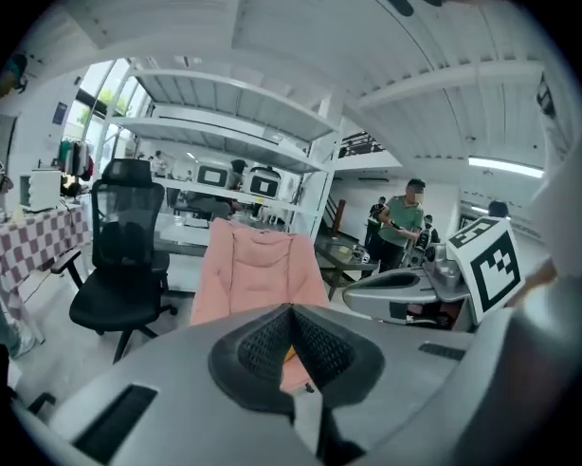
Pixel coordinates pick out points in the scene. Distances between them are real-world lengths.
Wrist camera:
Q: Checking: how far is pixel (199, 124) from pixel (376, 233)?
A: 219 cm
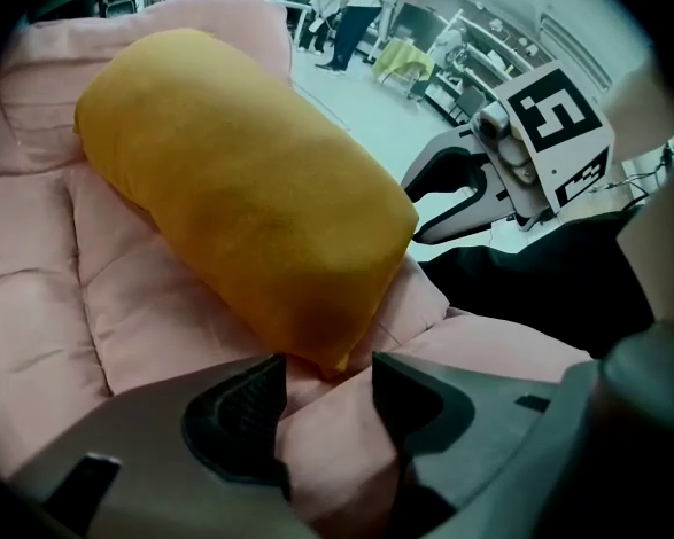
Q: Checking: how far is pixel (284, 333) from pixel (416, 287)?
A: 14 cm
